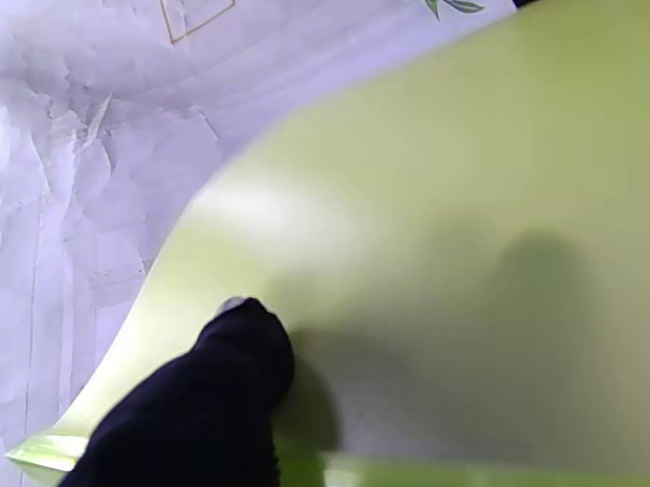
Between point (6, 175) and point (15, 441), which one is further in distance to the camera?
point (6, 175)

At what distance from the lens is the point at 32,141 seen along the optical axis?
83.5 centimetres

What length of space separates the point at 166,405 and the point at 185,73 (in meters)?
0.802

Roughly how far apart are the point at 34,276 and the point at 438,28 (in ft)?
2.097

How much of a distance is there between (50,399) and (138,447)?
68.8 cm

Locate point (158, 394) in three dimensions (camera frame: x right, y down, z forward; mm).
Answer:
(-25, 23, 76)

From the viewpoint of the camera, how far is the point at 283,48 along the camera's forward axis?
2.448ft

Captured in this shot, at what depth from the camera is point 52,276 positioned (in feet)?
2.362

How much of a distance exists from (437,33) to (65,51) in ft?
2.070

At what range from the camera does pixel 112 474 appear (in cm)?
6.3

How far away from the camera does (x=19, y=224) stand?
774 millimetres

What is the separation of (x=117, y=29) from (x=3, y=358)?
1.801 ft

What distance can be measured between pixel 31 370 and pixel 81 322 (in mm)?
95

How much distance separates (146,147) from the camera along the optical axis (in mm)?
766

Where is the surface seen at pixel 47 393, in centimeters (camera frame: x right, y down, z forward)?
(-36.3, 19.6, 65.0)

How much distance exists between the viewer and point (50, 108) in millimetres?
853

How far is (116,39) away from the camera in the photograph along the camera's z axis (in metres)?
0.865

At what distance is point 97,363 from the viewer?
2.124ft

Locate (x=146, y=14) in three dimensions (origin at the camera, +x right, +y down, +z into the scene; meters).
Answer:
(-0.284, -0.360, 0.846)
